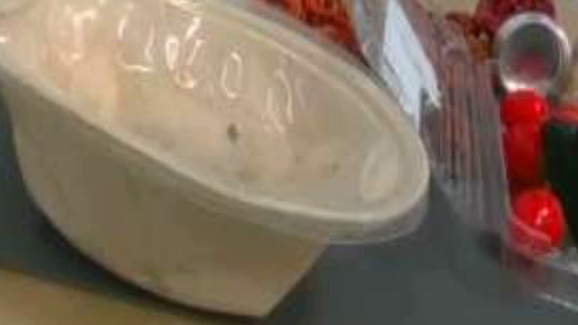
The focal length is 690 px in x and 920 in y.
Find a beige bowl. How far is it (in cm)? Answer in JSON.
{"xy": [172, 189], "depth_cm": 21.1}
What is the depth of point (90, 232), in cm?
25.5
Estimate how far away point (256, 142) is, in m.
0.309
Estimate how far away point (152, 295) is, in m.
0.267
